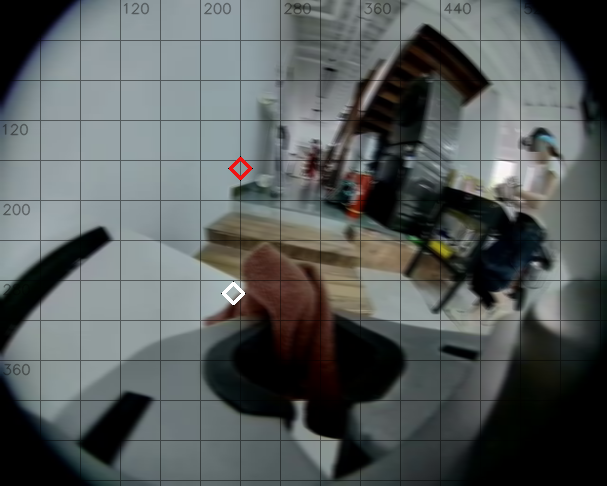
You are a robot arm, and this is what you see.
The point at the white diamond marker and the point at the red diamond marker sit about 121.5 centimeters from each other.
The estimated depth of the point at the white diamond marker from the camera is 17.7 centimeters.
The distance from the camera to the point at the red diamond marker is 108.1 centimeters.
